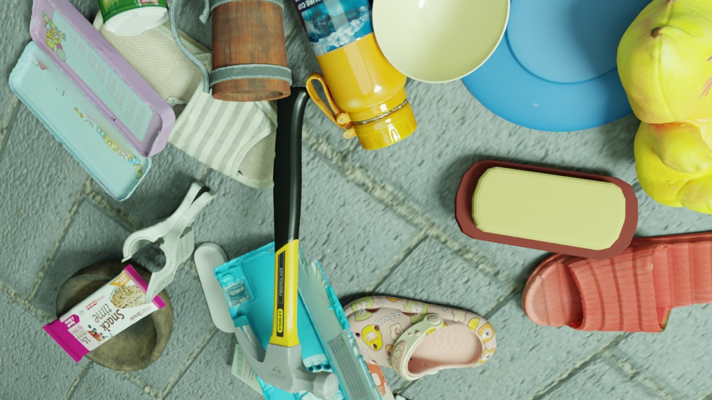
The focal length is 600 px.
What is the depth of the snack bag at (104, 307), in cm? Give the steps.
Opposite edges: (61, 347), (147, 283)
Actual size parallel to the image plane ≈ 14.0 cm
Size in the image = sqrt((147 - 61)^2 + (347 - 283)^2) = 107 px
Depth = focal length * actual size / size in the image = 600 * 14.0 / 107 = 78.5 cm
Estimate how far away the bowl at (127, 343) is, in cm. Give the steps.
Opposite edges: (56, 315), (173, 315)
Actual size parallel to the image plane ≈ 16.3 cm
Size in the image = 173 - 56 = 117 px
Depth = focal length * actual size / size in the image = 600 * 16.3 / 117 = 83.6 cm
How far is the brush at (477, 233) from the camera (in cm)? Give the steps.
Opposite edges: (456, 196), (637, 223)
Actual size parallel to the image plane ≈ 18.5 cm
Size in the image = sqrt((637 - 456)^2 + (223 - 196)^2) = 183 px
Depth = focal length * actual size / size in the image = 600 * 18.5 / 183 = 60.7 cm
